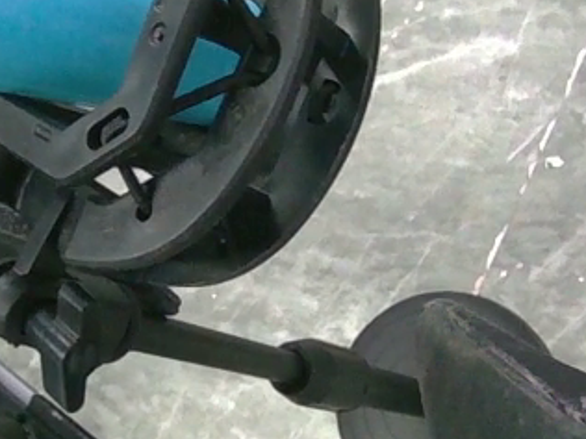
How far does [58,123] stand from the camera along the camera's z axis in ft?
0.502

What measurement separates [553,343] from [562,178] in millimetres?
81

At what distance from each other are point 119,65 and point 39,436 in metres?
0.438

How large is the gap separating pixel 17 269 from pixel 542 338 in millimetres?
275

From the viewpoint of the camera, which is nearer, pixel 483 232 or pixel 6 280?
pixel 6 280

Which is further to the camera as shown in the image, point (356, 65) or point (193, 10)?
point (356, 65)

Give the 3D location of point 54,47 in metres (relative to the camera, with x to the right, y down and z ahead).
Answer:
(-0.045, -0.032, 0.146)

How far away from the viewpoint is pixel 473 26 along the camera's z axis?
1.494ft

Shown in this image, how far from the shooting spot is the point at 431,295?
419 millimetres

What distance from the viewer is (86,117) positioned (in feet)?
0.495

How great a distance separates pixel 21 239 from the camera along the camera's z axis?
188 millimetres

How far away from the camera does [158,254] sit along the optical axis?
15.1cm

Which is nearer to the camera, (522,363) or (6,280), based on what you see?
(522,363)

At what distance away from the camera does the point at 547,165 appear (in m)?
0.412

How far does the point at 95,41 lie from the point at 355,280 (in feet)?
1.030

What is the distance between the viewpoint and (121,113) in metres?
0.144

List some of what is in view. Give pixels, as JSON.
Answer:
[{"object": "mount", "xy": [210, 106]}, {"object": "pole", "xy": [229, 351]}]

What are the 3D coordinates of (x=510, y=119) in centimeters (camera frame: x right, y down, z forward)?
(11.1, -5.2, 42.9)
